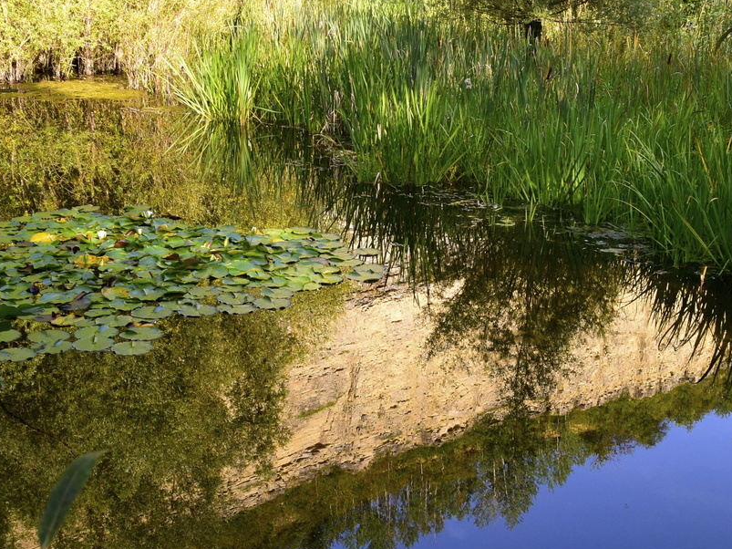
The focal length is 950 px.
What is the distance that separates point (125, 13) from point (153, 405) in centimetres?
1030

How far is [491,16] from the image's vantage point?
11.6m

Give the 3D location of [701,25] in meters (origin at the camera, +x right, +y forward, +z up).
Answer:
(3.34, 9.34, 2.48)

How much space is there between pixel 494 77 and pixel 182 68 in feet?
16.1

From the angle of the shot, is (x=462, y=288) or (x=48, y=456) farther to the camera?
(x=462, y=288)

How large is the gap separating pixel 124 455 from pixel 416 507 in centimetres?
108

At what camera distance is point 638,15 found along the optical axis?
35.7 ft

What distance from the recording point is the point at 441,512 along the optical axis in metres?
3.20

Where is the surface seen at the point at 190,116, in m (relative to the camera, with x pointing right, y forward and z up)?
(-1.92, 10.70, 1.74)

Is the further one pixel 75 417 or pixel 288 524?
pixel 75 417

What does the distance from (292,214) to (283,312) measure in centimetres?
197

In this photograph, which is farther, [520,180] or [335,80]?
[335,80]

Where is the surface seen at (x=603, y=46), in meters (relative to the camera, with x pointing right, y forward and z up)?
(2.14, 8.53, 2.05)

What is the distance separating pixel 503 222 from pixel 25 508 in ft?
13.5

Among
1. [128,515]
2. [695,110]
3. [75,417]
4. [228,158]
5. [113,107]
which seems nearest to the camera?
[128,515]

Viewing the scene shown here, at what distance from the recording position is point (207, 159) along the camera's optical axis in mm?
8530

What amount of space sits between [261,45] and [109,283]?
569 centimetres

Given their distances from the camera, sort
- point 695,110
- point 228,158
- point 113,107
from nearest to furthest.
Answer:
point 695,110, point 228,158, point 113,107

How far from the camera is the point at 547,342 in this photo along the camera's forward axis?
178 inches

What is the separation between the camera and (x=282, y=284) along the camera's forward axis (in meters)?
5.14

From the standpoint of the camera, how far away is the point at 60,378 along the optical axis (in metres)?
4.03

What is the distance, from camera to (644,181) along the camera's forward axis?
234 inches

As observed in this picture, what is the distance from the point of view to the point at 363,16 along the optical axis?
9.85m
